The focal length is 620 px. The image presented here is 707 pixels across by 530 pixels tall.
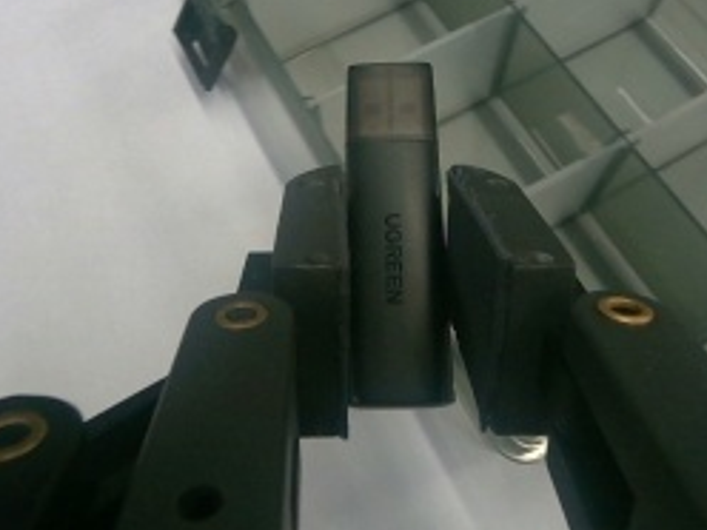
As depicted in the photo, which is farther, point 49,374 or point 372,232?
point 49,374

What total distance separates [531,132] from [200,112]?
0.109 metres

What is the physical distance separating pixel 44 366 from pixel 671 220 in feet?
0.573

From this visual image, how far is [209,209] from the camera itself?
0.640 ft

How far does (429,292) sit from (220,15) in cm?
13.0

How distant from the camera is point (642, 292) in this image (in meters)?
0.176

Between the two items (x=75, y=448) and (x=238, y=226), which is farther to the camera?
(x=238, y=226)

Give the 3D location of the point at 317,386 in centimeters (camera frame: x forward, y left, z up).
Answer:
(8.2, 0.5, -1.6)

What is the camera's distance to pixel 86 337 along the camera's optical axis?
18.4 centimetres

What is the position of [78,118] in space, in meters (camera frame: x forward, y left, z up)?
(0.210, 0.094, 0.051)

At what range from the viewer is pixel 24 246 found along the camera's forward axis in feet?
0.639

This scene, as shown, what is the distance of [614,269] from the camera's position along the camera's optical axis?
17.9cm

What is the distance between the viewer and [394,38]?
21.0 cm

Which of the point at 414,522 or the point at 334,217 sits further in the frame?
the point at 414,522

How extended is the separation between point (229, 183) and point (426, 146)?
4.33 inches

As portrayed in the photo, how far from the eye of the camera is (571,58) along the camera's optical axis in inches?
8.02

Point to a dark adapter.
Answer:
(397, 246)

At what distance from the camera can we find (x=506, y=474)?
0.165m
